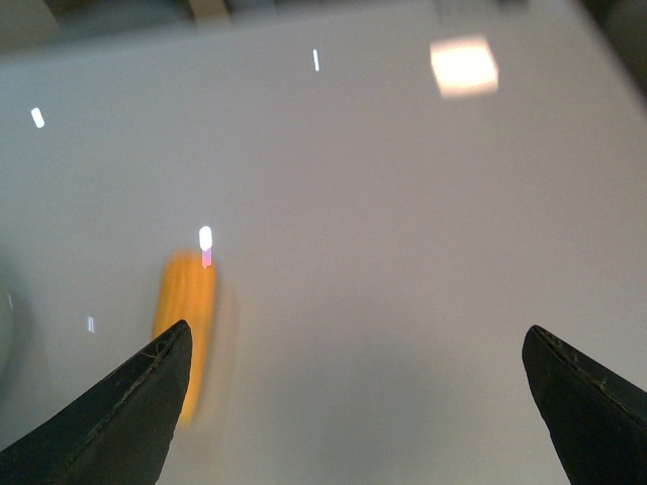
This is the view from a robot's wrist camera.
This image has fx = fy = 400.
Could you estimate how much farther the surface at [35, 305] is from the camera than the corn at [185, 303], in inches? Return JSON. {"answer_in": 2.4}
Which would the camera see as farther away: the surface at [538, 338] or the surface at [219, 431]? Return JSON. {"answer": "surface at [219, 431]"}
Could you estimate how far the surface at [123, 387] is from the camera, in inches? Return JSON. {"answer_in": 2.9}
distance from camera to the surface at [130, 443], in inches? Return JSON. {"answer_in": 2.9}
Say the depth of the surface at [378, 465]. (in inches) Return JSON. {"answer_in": 11.2}
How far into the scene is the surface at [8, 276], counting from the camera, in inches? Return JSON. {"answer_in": 15.4}
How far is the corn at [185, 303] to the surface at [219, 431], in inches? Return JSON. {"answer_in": 4.0}
